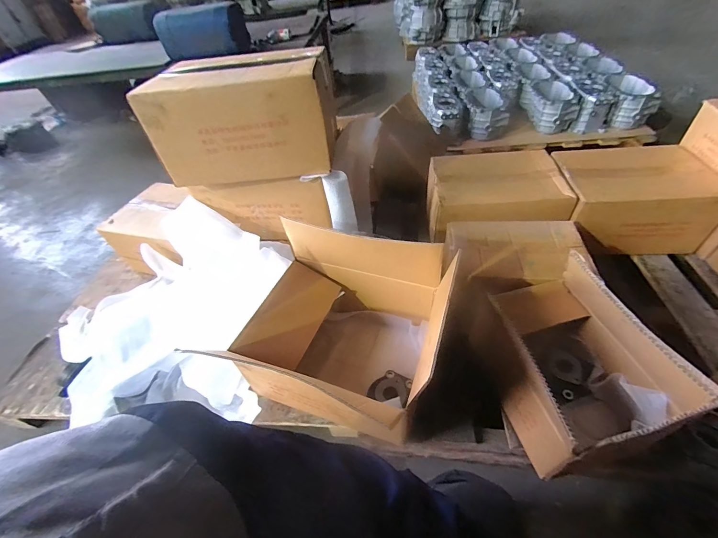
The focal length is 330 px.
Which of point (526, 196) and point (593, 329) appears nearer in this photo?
point (593, 329)

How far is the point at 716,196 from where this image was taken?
2.877 ft

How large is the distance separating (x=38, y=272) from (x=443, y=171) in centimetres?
175.8

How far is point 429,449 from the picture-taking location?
0.739 meters

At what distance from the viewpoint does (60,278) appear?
4.615 feet

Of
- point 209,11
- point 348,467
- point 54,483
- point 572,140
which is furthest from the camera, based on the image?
point 209,11

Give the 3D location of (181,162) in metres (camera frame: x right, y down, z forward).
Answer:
(-0.400, -0.241, 0.733)

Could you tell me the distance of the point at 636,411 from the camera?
596 millimetres

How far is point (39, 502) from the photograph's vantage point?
0.105 meters

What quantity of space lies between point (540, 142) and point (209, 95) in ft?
5.141

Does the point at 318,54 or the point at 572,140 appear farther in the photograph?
the point at 572,140

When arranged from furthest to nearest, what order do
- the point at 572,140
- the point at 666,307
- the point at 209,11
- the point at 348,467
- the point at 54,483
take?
the point at 209,11 → the point at 572,140 → the point at 666,307 → the point at 348,467 → the point at 54,483

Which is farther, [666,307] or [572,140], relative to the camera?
[572,140]

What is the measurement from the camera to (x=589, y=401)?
0.712m

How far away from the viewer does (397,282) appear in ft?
2.477

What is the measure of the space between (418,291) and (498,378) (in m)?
0.272

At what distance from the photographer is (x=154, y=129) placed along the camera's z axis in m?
0.678

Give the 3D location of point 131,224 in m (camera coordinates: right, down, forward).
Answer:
(-0.774, -0.151, 1.111)

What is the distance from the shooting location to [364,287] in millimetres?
813

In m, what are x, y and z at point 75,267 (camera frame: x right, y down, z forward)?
(-1.258, -0.007, 1.448)

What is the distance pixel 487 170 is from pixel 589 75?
1.203 metres

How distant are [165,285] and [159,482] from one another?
38.95 inches

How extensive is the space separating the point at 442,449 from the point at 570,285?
0.465 m
